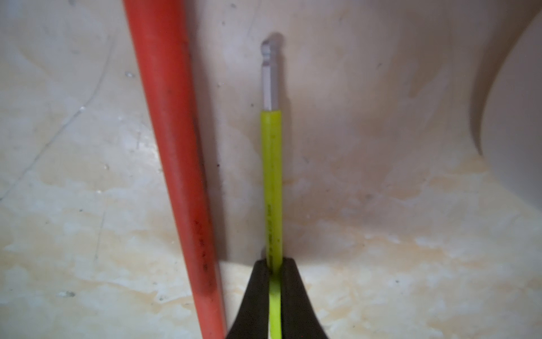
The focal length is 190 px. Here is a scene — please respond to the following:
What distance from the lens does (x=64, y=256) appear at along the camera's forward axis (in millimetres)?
93

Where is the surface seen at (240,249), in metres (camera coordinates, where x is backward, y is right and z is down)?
(-0.098, -0.016, 0.039)

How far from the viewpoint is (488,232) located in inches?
3.98

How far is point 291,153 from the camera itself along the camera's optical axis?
0.255 ft

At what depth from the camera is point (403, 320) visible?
132 mm

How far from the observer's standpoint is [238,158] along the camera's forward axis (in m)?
0.078

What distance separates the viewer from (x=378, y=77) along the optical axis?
0.067m

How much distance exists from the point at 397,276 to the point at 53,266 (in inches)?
7.30

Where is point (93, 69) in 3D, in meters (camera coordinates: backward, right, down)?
(-0.062, -0.058, -0.030)

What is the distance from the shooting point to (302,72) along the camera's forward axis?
2.58 inches

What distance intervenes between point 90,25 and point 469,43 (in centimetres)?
12.1

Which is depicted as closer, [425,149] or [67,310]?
[425,149]

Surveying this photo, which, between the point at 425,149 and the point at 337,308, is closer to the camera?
the point at 425,149

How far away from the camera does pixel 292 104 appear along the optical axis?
7.0cm

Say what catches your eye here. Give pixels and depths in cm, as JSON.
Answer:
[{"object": "red hex key", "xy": [176, 147], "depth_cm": 6.6}, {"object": "yellow-green hex key", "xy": [272, 176], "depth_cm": 7.6}]

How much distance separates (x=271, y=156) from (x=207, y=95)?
0.101 ft

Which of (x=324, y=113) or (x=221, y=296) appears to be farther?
(x=221, y=296)

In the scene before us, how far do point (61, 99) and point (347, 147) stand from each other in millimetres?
105
